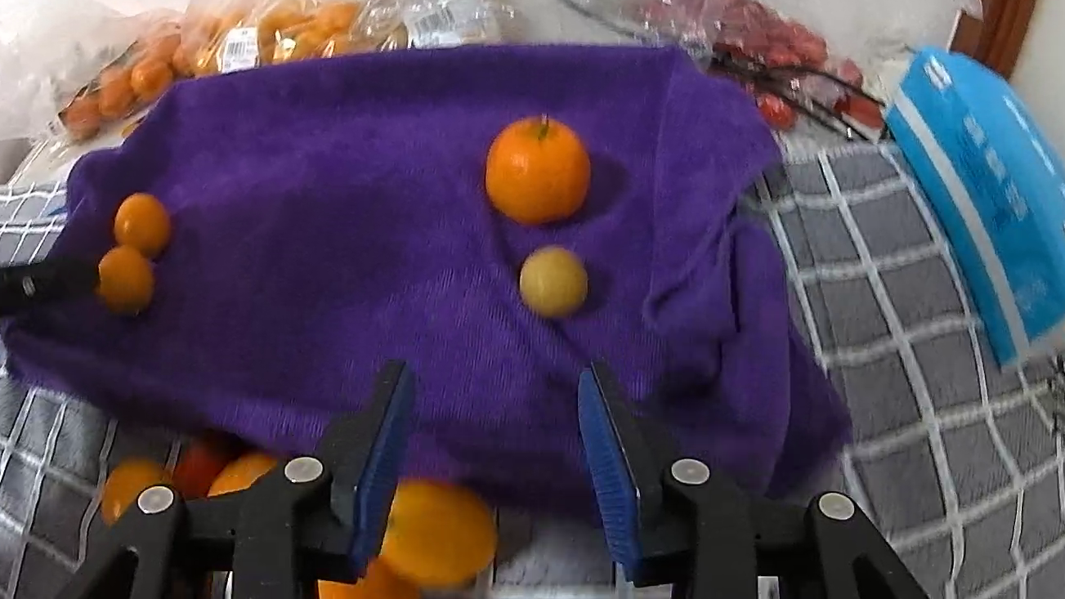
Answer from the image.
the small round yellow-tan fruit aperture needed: 1.0 inches
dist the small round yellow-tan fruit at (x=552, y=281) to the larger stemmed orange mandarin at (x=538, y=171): 1.8 inches
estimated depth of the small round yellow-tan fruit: 6.7 inches
